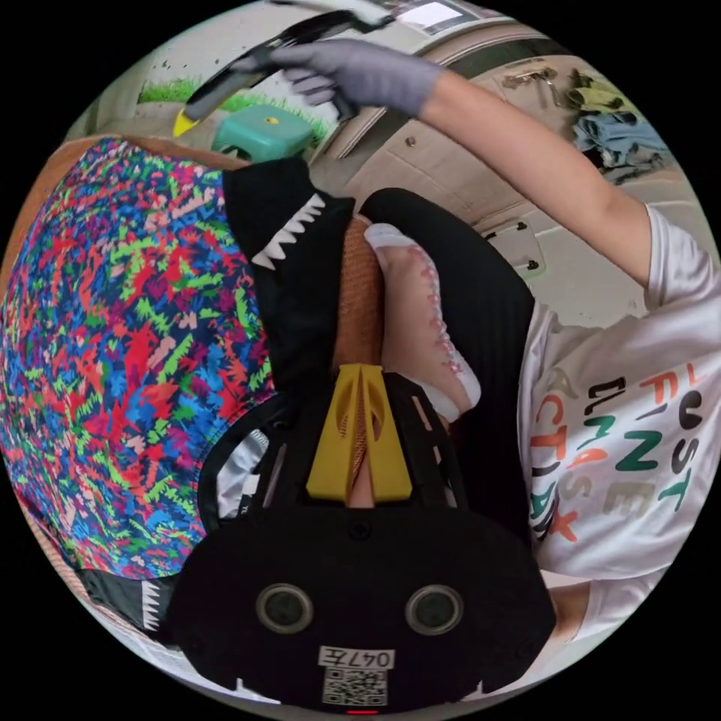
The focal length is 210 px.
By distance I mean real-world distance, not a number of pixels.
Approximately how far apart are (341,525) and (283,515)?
1.7cm

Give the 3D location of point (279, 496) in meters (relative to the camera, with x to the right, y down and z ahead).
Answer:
(-0.027, 0.042, 0.058)

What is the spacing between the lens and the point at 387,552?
0.135ft

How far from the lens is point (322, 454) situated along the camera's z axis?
73 mm

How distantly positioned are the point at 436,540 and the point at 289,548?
0.039 m

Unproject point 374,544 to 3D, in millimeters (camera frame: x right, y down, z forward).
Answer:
(3, 46, 43)

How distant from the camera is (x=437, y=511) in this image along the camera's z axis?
5.0cm

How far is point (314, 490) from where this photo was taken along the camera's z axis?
62 mm

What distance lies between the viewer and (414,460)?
0.072m

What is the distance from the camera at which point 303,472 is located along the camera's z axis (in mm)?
66

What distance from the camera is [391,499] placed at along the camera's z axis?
62 millimetres

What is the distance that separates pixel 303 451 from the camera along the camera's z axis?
0.074 m

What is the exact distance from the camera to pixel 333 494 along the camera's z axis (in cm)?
6.2

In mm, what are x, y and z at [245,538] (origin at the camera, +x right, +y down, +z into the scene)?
(-32, 47, 41)

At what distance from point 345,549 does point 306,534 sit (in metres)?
0.011

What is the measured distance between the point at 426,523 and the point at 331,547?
26 mm
